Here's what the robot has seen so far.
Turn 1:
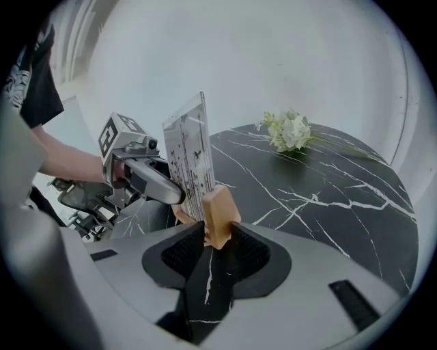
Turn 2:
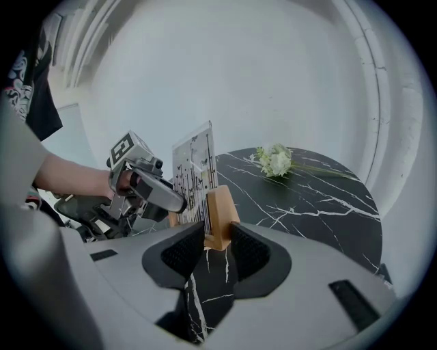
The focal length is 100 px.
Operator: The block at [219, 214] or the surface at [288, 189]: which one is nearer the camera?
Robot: The block at [219, 214] is closer to the camera.
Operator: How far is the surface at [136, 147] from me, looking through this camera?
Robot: Maybe 14.5cm.
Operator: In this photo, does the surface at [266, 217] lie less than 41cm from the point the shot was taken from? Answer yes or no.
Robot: Yes
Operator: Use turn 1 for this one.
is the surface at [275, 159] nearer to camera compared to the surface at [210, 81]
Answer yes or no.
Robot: Yes
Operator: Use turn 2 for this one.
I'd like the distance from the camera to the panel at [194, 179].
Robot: 12.7cm from the camera.
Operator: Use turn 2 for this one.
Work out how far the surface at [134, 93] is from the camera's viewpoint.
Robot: The camera is 65.0cm from the surface at [134, 93].
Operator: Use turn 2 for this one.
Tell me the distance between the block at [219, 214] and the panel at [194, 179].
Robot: Looks like 5.4cm.
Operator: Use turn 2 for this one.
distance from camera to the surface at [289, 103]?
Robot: Close to 44.7cm.
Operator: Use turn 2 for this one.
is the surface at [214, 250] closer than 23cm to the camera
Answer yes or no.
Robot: Yes
